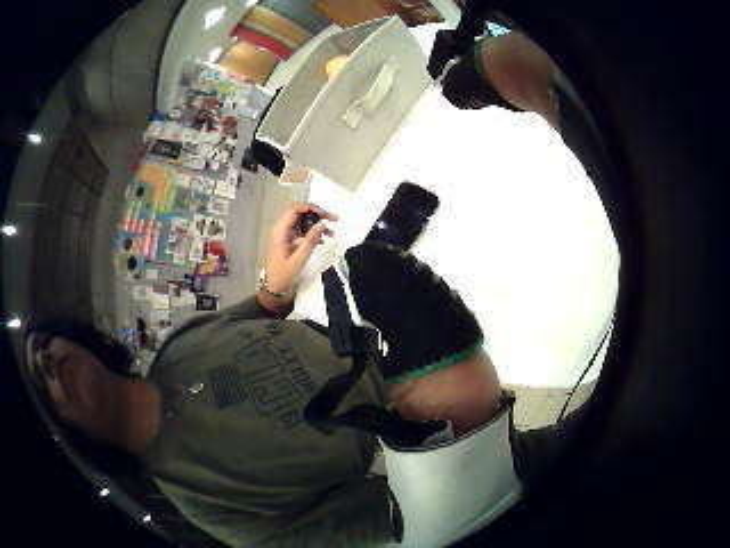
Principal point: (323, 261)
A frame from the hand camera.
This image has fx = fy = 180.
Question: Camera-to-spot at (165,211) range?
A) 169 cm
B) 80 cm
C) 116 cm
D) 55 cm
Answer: A

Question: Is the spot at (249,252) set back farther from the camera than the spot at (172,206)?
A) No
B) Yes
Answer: B

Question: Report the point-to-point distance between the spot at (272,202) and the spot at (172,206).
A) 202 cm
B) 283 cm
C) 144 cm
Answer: C

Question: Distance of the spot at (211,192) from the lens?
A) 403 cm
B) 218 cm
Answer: B

